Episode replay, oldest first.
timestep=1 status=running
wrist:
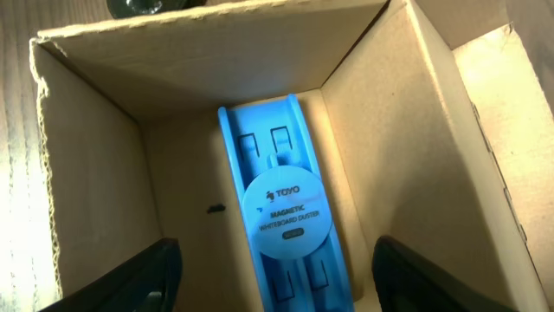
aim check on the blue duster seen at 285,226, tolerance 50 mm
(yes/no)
yes
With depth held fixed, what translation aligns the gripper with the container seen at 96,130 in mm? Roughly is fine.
75 mm to the left; 32 mm up
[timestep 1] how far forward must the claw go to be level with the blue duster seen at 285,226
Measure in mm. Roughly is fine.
57 mm
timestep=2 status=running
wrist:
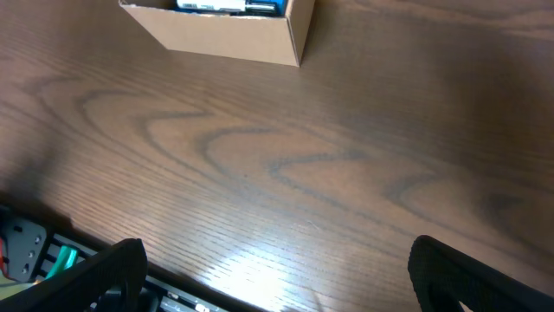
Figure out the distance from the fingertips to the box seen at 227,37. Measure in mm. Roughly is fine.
283 mm
